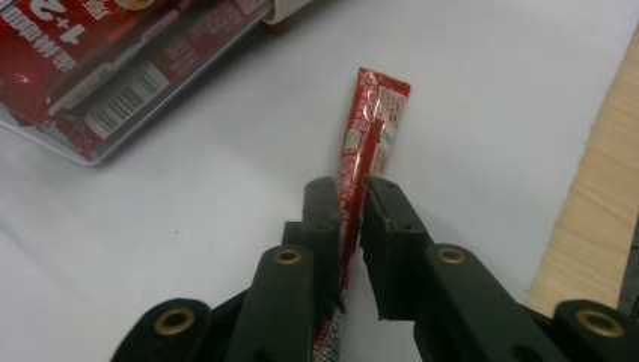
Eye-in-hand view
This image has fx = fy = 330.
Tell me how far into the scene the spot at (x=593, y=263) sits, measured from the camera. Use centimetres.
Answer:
Its depth is about 14.3 centimetres.
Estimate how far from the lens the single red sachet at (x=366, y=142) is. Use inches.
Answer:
That's 4.9 inches.
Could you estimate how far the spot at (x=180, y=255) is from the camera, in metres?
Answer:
0.119 metres.
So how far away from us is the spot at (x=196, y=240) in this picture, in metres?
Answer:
I'd estimate 0.122 metres.
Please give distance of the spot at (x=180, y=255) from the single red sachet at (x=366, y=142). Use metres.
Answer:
I'd say 0.080 metres.
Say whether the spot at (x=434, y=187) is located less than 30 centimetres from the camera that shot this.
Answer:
yes
